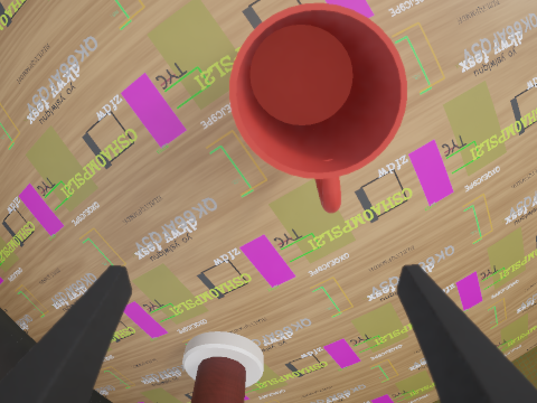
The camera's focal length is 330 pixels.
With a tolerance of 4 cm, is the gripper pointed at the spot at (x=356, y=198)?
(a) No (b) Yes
a

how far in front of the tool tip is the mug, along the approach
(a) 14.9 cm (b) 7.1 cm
a

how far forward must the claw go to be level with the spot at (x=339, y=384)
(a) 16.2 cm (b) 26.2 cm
a

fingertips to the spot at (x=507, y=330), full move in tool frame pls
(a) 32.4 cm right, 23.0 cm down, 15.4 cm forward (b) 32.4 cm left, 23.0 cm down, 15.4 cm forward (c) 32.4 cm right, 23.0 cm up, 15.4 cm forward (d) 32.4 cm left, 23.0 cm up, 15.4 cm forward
a

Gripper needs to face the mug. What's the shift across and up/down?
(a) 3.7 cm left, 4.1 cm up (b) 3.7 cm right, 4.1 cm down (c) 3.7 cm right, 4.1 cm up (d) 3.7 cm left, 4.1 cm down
c

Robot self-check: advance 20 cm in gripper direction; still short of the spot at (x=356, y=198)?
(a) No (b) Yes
a

